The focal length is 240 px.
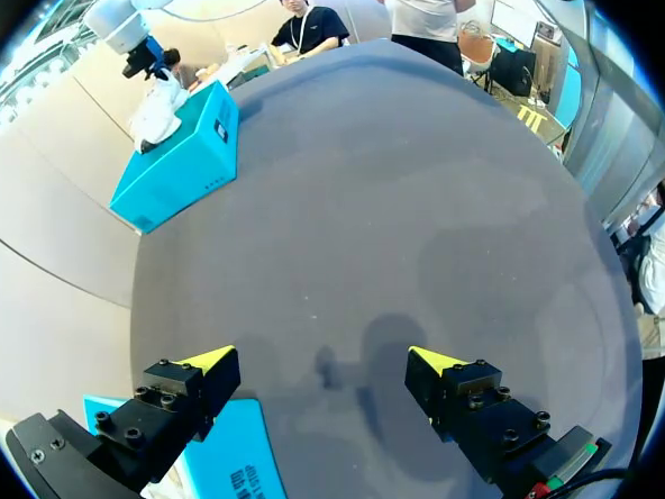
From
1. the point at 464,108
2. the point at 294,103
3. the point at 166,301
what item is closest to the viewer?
the point at 166,301

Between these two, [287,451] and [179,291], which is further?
[179,291]

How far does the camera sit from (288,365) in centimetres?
26.5

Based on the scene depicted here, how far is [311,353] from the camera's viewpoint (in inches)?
10.46

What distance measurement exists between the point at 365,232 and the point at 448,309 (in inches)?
5.86

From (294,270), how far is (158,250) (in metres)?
0.359

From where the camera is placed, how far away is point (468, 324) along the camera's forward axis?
0.768 ft

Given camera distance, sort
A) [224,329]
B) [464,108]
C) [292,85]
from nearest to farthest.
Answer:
1. [224,329]
2. [464,108]
3. [292,85]

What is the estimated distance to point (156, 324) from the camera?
347mm

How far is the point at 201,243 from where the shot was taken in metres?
0.397

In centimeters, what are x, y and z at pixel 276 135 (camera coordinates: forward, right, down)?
(48.7, -12.4, -26.1)

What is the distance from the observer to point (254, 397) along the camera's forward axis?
25.4cm

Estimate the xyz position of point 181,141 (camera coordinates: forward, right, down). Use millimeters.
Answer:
(631, -510, -379)

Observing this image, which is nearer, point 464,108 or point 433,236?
point 433,236

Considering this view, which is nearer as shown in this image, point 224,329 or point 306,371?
point 306,371

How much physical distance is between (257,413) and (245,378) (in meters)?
0.051

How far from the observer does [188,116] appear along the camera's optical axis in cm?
57.1

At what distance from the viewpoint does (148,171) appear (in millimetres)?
343

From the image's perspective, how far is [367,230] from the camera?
320 millimetres

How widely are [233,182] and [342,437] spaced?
18.92 inches

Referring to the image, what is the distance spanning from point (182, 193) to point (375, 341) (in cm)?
46.9

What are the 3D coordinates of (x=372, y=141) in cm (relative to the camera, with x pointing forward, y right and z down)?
(39.9, 7.4, -19.8)

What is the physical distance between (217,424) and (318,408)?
0.515 ft
